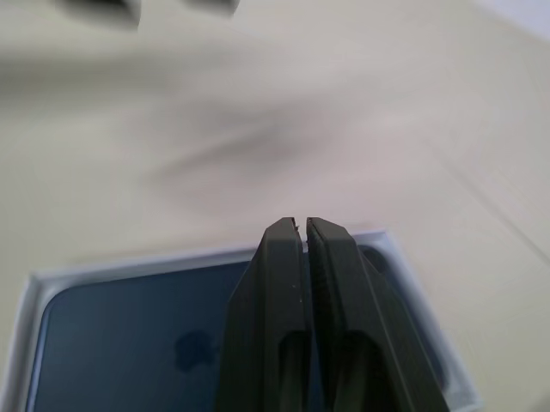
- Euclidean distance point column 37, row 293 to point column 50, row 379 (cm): 4.4
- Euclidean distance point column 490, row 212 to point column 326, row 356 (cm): 22.7
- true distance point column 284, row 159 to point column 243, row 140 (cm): 3.4
